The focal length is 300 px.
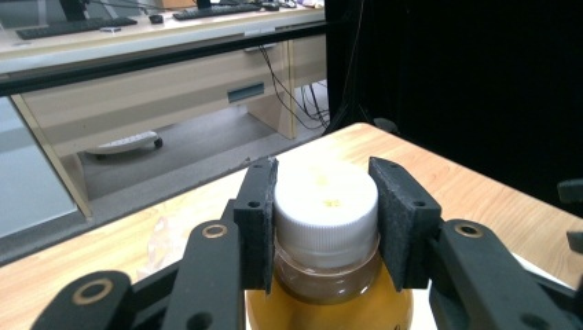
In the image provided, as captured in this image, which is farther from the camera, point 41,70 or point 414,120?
point 414,120

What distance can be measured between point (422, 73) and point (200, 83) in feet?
3.597

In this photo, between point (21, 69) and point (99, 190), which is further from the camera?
point (99, 190)

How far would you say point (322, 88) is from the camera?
201.5cm

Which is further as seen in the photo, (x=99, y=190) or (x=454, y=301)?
(x=99, y=190)

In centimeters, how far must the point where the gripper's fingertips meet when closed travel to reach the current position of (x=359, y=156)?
51.2

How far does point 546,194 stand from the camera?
3.950ft

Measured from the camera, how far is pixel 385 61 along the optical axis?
1.563 m

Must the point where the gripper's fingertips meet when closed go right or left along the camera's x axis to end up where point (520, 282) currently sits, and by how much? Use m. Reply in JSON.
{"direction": "right", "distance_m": 0.029}

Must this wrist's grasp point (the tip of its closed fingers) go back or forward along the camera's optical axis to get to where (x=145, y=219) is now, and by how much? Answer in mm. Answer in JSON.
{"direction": "forward", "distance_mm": 372}

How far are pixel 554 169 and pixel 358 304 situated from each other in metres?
1.468

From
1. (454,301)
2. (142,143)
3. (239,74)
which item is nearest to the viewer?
(454,301)

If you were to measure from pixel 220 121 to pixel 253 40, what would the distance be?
1055mm

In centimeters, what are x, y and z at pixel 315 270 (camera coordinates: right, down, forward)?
(0.6, 2.7, 7.7)

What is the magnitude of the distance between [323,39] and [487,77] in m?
0.881

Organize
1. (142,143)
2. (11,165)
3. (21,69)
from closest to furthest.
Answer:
(21,69) < (11,165) < (142,143)

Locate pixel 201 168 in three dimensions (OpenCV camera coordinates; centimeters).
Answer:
(-51.2, 1.8, 168.9)

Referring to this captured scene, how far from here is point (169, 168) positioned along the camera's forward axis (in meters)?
1.707

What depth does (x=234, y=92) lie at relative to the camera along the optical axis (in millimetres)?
1564

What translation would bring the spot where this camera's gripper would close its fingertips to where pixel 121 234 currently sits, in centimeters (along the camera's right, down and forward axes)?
(-27.2, 9.9, 34.5)

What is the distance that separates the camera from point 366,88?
162.9 cm

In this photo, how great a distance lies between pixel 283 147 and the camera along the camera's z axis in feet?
6.006

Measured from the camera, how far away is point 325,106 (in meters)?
2.043

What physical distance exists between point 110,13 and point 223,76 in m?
0.666

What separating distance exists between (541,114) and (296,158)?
1.078 m

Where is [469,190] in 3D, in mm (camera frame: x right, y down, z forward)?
(301, 43, 504)

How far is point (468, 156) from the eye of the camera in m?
1.427
